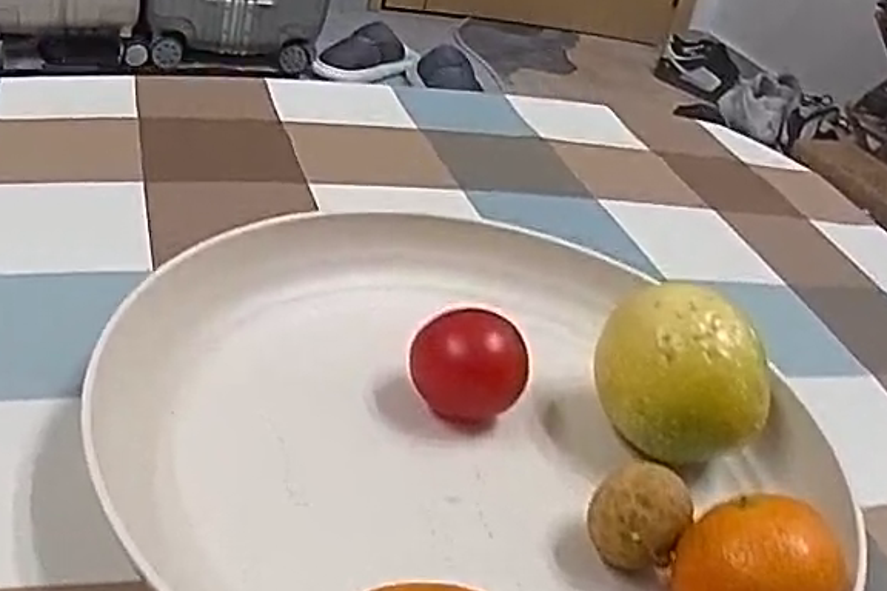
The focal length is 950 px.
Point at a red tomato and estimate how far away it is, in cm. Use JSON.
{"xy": [470, 367], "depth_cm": 25.0}
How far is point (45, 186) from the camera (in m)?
0.336
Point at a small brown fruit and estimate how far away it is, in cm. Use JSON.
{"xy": [638, 514], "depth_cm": 21.8}
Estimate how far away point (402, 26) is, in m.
2.319
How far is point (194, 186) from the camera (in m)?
0.355
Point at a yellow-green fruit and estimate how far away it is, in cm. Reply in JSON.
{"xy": [684, 373], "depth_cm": 24.5}
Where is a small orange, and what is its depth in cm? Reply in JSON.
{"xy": [759, 576], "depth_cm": 19.7}
